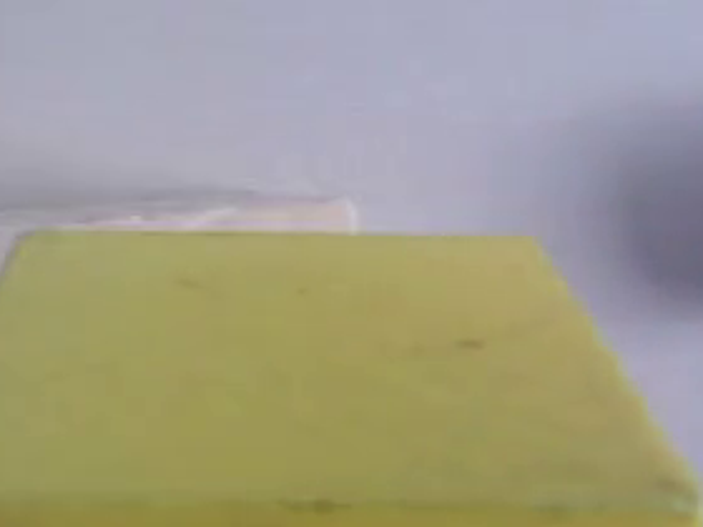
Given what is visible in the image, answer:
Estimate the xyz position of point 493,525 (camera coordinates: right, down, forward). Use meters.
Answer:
(0.009, 0.017, 0.081)

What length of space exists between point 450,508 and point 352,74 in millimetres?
193

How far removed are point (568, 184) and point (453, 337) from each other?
0.179 meters

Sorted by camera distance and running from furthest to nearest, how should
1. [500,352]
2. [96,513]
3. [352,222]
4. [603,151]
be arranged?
[603,151]
[352,222]
[500,352]
[96,513]

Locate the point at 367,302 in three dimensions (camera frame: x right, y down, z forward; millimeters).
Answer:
(1, 4, 111)

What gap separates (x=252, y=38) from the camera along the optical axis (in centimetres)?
25.9

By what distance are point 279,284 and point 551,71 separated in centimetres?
17.5

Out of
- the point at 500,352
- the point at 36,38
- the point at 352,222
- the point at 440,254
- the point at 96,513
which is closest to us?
the point at 96,513

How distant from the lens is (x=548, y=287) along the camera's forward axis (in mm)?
117

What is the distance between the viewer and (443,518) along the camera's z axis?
3.15 inches

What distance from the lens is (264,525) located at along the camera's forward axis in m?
0.079

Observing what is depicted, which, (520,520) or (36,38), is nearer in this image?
(520,520)

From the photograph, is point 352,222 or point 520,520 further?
point 352,222

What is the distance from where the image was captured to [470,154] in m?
0.272

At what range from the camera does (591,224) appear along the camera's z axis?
28.0 cm

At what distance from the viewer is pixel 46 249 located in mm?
119

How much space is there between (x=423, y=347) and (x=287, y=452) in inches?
0.85

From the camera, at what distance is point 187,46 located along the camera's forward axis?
0.256 meters

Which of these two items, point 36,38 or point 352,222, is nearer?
point 352,222

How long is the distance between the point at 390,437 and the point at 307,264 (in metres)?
0.034

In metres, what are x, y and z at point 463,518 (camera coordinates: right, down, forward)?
(0.007, 0.017, 0.080)

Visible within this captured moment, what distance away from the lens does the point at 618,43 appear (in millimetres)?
278
